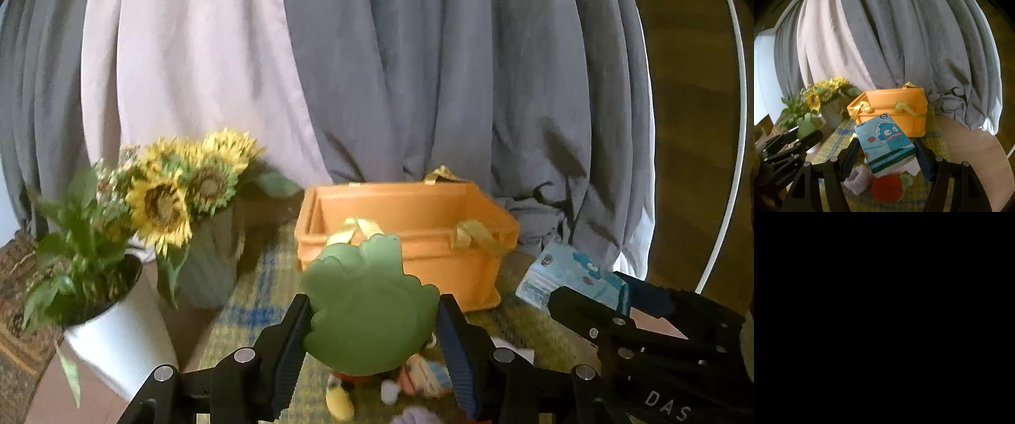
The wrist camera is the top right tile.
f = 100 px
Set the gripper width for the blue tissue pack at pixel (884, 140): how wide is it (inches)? 1.9 inches
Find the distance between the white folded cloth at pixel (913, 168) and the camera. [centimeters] 25.0 centimeters
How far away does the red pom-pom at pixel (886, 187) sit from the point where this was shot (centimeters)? 16.5 centimeters
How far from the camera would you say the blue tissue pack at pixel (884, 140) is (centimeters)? 10.2 centimeters
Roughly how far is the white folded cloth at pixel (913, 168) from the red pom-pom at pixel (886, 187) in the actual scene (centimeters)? 11.5 centimeters
